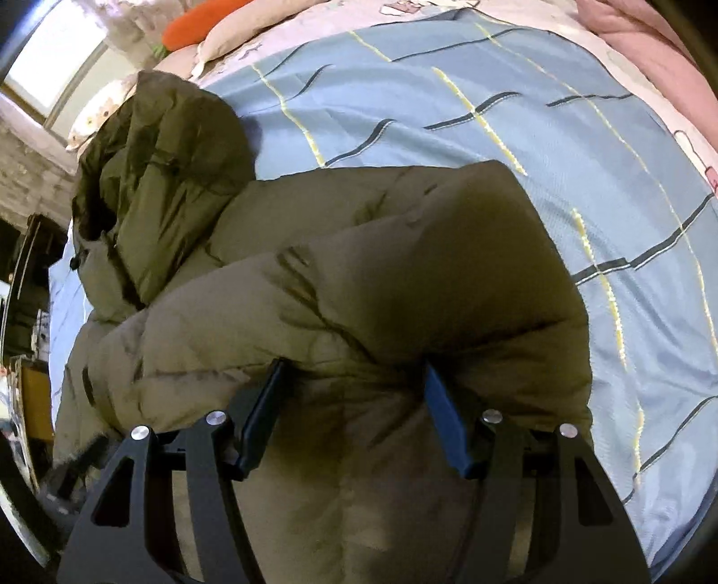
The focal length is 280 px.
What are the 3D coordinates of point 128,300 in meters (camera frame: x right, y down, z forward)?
(-0.207, 0.007, 0.189)

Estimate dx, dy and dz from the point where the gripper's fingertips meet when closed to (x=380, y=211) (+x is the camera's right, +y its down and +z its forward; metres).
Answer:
(0.013, -0.081, 0.018)

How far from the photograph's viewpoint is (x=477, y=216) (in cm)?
9.7

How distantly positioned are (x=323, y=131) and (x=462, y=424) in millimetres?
243

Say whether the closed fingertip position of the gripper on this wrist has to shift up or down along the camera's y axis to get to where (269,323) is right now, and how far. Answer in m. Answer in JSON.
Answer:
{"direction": "up", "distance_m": 0.024}

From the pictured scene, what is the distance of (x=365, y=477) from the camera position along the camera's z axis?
3.73 inches

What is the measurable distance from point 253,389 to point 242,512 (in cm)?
7.3

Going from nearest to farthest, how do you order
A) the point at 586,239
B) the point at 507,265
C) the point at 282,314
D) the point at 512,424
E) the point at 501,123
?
the point at 512,424
the point at 507,265
the point at 282,314
the point at 586,239
the point at 501,123

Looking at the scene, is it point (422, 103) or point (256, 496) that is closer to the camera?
point (256, 496)

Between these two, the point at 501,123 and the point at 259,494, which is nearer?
the point at 259,494

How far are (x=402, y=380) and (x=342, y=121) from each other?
21.9 centimetres

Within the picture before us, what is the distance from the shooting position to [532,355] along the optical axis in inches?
3.54

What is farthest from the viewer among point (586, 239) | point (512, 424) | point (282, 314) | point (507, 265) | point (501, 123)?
point (501, 123)

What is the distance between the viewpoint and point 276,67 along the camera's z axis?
31.1 cm

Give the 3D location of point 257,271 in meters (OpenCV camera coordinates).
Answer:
(-0.046, -0.011, 0.126)

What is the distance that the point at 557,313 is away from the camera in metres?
0.089

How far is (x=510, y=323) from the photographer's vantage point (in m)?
0.093

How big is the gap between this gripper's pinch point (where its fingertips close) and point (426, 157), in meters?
0.148

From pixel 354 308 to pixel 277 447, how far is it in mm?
68

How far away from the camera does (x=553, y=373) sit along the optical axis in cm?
8.4

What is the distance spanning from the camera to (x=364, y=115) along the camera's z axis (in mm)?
204

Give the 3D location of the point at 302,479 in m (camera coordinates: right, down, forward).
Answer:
(-0.022, 0.078, 0.096)

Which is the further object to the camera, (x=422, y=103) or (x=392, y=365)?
(x=422, y=103)

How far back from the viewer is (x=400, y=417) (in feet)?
0.347

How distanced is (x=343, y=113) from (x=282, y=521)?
0.973ft

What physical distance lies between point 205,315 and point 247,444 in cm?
7.7

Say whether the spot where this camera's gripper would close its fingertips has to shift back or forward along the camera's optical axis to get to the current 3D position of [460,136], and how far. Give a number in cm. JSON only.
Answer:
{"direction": "forward", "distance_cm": 4.4}
